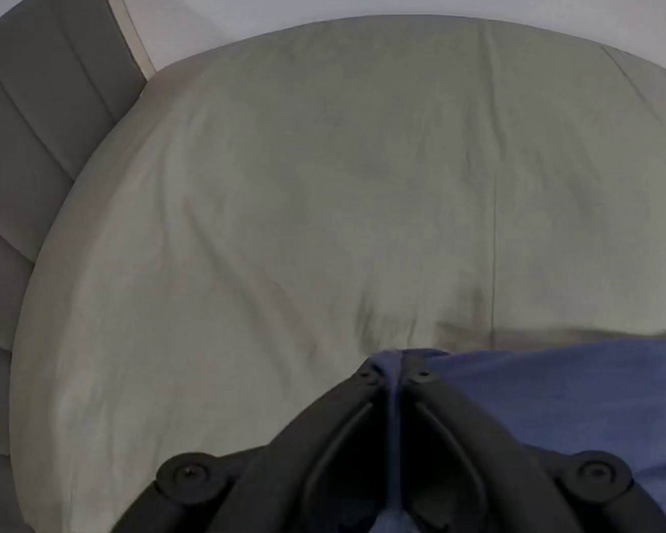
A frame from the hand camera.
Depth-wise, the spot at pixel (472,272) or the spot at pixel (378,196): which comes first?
spot at pixel (472,272)

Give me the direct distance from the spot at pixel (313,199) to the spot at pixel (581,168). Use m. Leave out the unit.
0.236

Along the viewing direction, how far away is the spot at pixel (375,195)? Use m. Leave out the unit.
0.204

